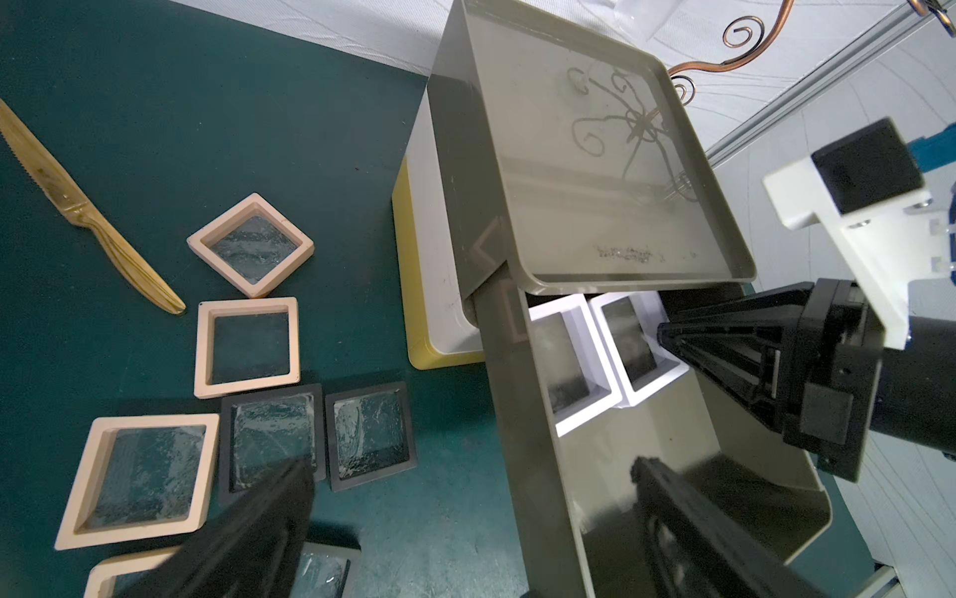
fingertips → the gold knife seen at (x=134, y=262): 0.33 m
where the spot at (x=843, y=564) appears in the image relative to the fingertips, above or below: below
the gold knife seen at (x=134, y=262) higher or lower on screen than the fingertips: higher
